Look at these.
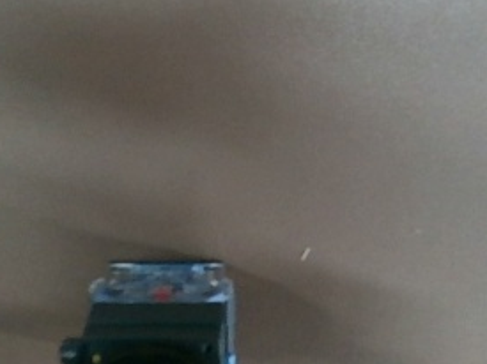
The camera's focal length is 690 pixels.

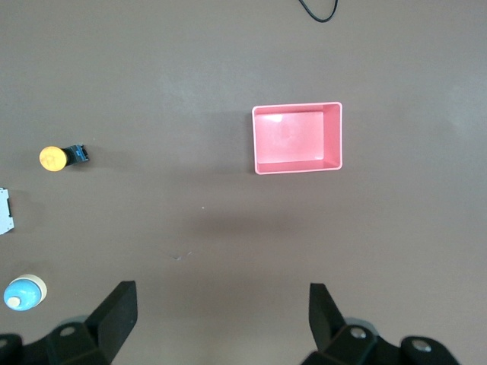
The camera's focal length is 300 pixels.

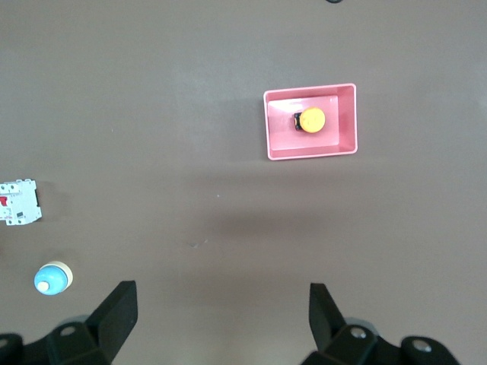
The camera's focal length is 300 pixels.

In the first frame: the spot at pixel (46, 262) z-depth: 7 in
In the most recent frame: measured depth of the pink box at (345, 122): 20 in
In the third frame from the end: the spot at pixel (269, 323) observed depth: 8 in
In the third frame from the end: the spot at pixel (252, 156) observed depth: 7 in
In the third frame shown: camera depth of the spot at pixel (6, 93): 21 in
